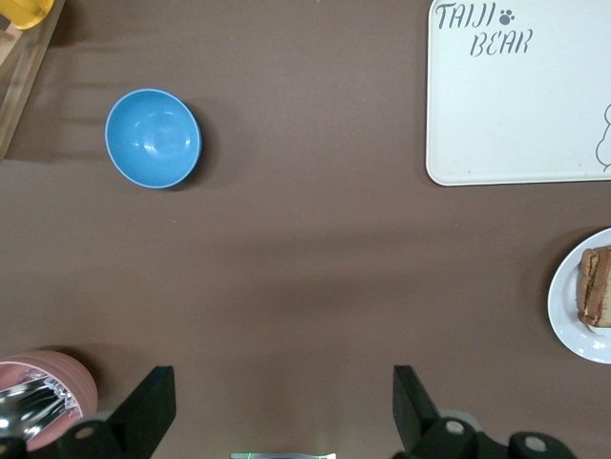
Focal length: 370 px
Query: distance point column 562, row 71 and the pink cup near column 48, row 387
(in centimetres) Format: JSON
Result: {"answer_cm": 93.8}
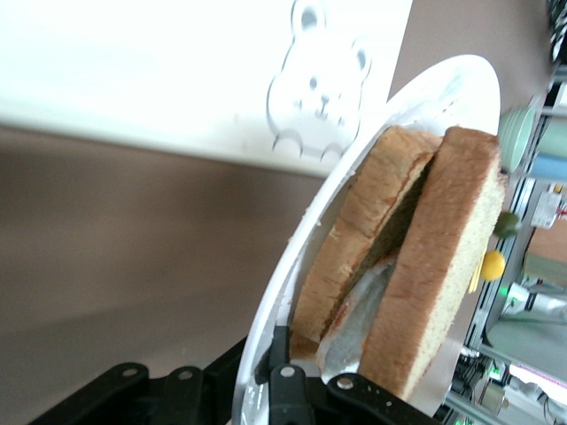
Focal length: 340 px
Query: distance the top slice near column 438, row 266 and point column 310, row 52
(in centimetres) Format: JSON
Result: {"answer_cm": 16.4}
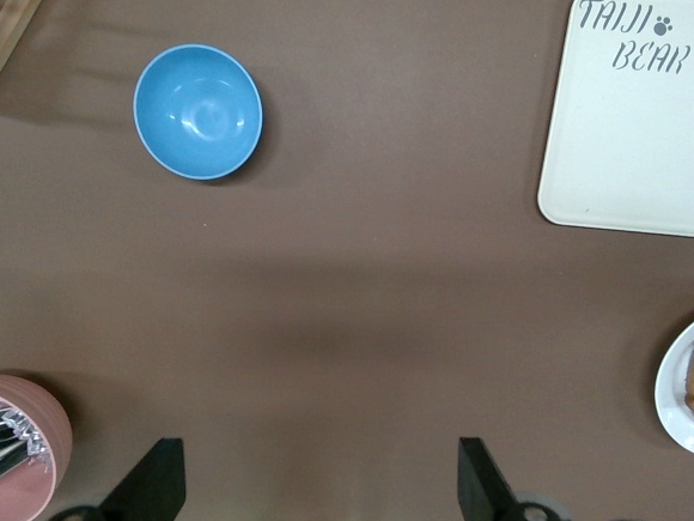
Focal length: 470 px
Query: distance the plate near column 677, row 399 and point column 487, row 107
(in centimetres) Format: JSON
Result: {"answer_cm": 45.4}
